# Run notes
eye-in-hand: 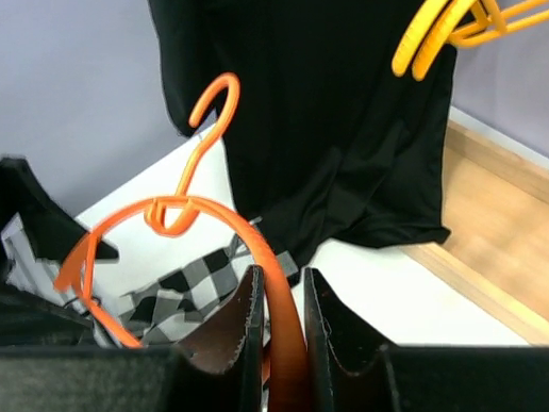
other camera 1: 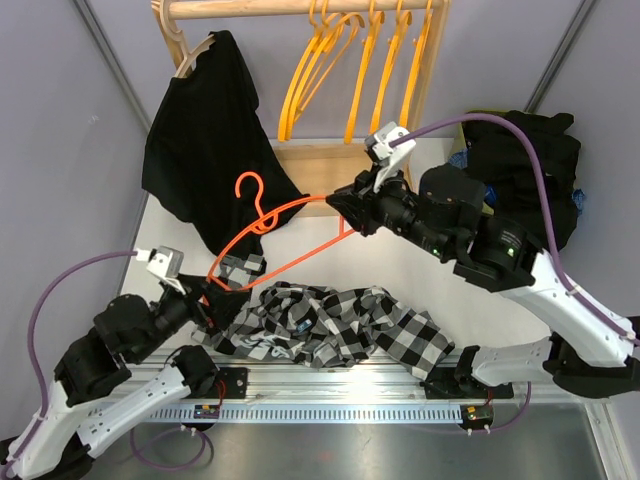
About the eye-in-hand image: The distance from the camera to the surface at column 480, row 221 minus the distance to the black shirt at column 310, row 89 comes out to 9.0 centimeters.
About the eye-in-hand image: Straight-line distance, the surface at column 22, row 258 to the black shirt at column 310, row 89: 57.0 centimeters.
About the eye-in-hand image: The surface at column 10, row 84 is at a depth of 61.8 centimeters.
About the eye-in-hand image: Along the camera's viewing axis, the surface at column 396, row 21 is 53.4 centimeters out.
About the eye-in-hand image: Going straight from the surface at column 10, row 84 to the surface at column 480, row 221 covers 73.5 centimeters.
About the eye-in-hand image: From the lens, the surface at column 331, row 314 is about 9.8 centimeters away.
